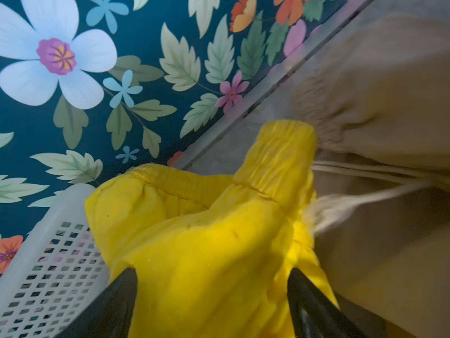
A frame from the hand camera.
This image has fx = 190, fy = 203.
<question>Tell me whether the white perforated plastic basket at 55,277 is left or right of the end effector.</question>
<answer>Left.</answer>
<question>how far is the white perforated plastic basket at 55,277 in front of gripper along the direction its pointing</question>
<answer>Roughly 8.9 cm.</answer>
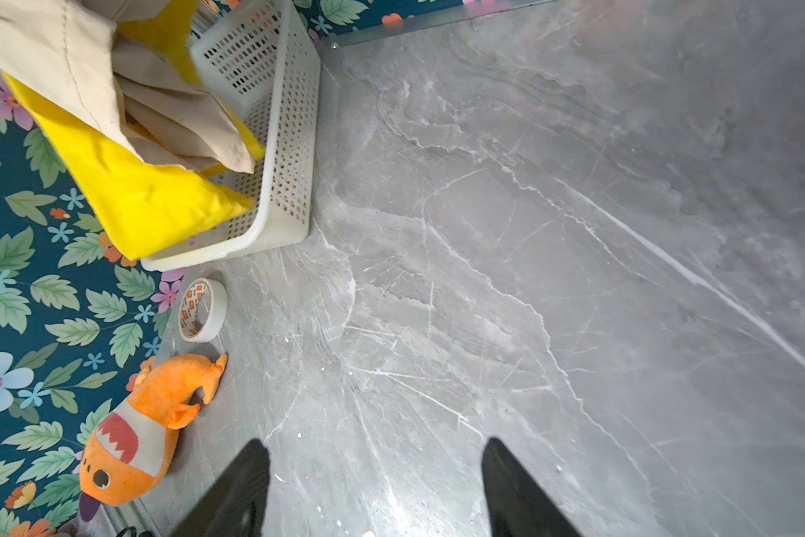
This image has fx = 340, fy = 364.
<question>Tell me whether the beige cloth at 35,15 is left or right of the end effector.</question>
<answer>Left.</answer>
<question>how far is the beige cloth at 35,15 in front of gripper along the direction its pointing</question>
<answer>Roughly 16.1 cm.</answer>
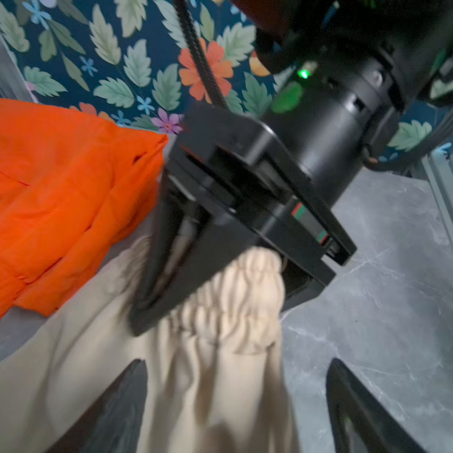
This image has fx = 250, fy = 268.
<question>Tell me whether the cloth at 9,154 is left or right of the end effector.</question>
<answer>Left.</answer>
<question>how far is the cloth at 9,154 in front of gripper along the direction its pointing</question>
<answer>Roughly 26.3 cm.</answer>
